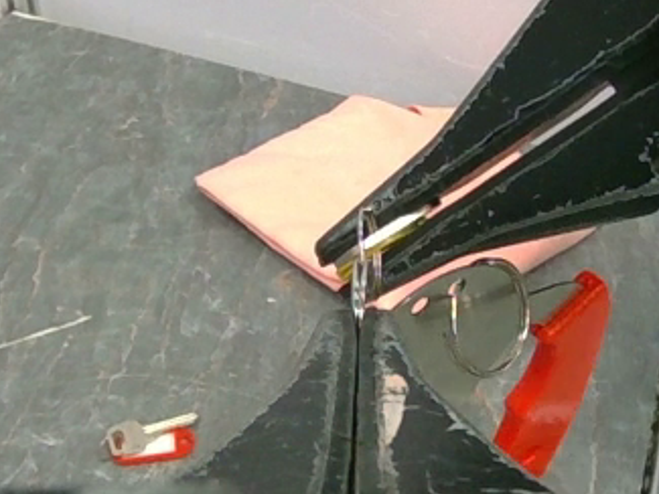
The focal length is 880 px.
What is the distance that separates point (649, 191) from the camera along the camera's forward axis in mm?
147

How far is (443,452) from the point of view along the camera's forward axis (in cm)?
8.7

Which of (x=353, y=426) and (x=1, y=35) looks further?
(x=1, y=35)

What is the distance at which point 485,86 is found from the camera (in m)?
0.156

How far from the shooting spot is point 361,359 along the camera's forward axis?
4.74 inches

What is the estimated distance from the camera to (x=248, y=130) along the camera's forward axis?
77.6cm

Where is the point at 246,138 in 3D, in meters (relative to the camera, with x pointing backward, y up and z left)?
(-0.768, 0.095, 0.071)

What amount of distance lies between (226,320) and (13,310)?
143 mm

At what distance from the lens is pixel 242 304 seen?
613mm

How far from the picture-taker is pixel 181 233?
0.666m

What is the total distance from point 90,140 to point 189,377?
0.283 m

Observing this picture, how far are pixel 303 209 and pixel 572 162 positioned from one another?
0.518m

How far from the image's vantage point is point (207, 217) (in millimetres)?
684

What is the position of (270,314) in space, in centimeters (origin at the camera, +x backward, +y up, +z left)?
(-60.7, -4.6, 3.9)

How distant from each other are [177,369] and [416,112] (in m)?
0.341

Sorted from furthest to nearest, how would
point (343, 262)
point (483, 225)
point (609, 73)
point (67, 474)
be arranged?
point (67, 474), point (343, 262), point (483, 225), point (609, 73)

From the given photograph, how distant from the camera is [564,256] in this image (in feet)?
2.179

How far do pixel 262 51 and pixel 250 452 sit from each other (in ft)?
2.715

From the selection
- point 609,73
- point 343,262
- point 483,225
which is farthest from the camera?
point 343,262

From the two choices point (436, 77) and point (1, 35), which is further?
point (1, 35)

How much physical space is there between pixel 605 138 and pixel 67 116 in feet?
2.301

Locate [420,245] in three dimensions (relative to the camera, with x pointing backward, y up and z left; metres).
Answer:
(-0.173, 0.000, -0.018)

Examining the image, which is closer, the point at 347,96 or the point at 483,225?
the point at 483,225
